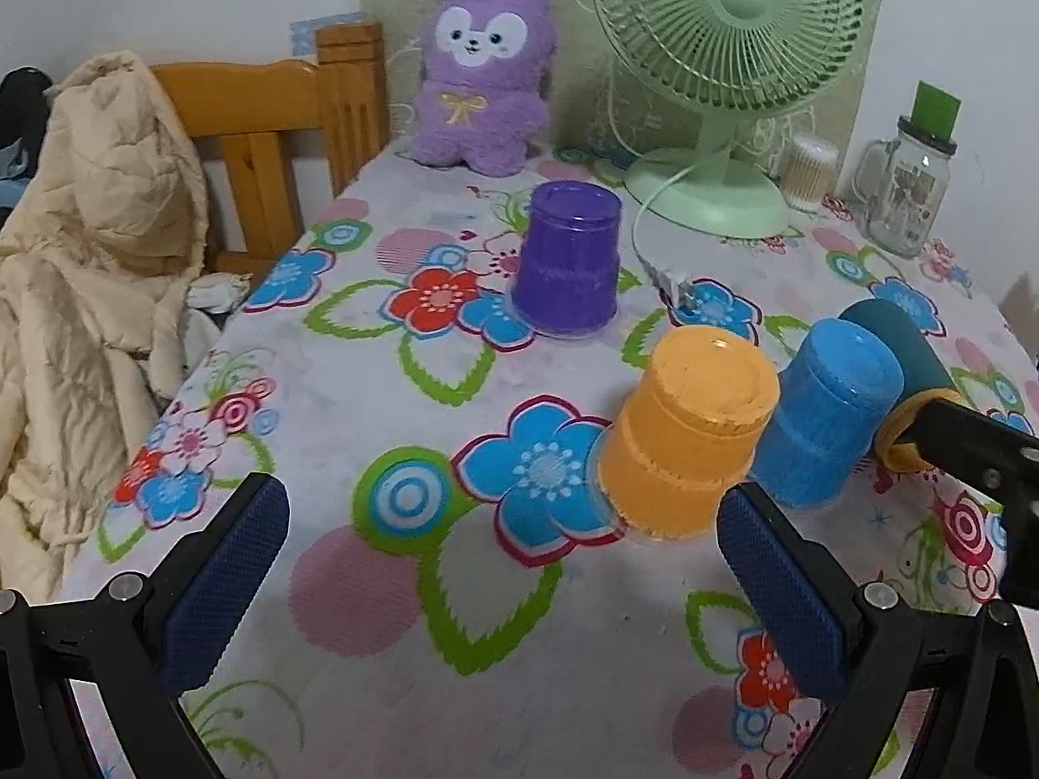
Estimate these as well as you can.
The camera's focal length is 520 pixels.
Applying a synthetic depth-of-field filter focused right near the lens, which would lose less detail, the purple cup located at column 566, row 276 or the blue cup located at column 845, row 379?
the blue cup
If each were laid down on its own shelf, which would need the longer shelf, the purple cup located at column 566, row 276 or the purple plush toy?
the purple plush toy
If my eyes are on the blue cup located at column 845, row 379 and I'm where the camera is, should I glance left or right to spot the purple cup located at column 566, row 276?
left
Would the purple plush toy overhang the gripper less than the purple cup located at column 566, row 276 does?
no
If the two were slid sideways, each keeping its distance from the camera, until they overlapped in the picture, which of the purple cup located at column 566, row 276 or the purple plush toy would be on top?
the purple cup
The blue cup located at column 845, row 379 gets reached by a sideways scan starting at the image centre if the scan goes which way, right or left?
right
